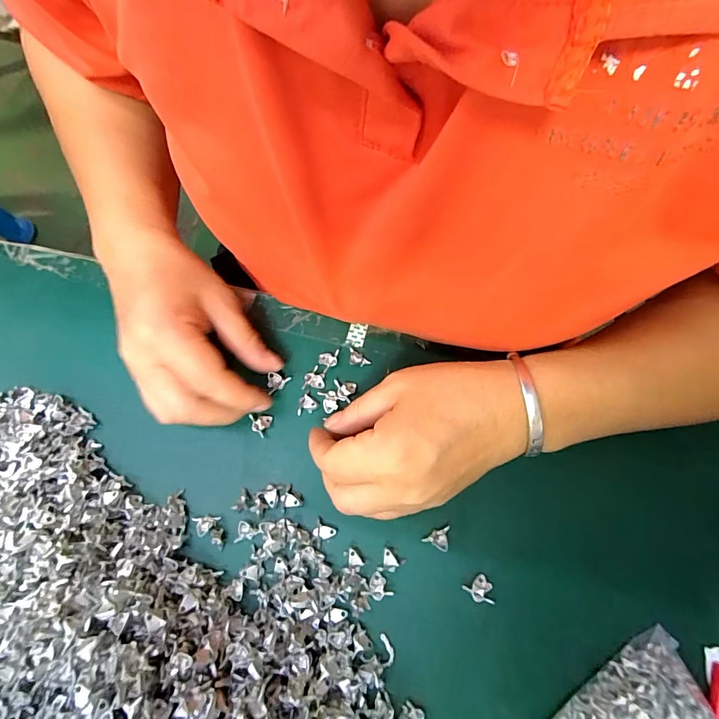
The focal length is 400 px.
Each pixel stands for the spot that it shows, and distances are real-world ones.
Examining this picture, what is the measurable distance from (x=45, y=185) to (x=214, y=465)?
57.72 inches

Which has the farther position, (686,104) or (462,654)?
(462,654)

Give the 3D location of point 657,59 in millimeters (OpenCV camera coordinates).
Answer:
(76, -77, 104)

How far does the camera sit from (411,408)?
7.80 inches

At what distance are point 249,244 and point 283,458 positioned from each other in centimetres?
13.7

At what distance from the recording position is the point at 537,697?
22.3cm

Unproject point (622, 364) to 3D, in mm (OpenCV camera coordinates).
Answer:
(129, 3, 198)

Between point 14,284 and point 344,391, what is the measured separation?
0.902ft

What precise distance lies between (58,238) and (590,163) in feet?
4.936

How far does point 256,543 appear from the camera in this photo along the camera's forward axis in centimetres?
25.3

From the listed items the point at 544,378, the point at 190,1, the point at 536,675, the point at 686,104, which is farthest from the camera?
the point at 536,675

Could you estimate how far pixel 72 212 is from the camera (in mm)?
1281

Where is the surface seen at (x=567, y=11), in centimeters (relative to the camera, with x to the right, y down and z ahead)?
(5.0, -8.4, 9.8)

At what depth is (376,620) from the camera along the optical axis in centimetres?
23.8

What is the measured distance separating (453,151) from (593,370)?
127 millimetres

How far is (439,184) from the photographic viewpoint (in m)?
0.153

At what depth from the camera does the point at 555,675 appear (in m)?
0.227

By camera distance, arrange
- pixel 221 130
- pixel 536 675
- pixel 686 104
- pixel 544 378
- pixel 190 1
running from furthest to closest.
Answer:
pixel 536 675, pixel 544 378, pixel 221 130, pixel 190 1, pixel 686 104

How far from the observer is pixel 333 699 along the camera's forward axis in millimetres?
217

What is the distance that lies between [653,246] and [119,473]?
319mm

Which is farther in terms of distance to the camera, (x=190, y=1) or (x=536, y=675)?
(x=536, y=675)

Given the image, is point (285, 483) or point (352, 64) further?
point (285, 483)

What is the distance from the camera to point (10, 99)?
4.490 feet
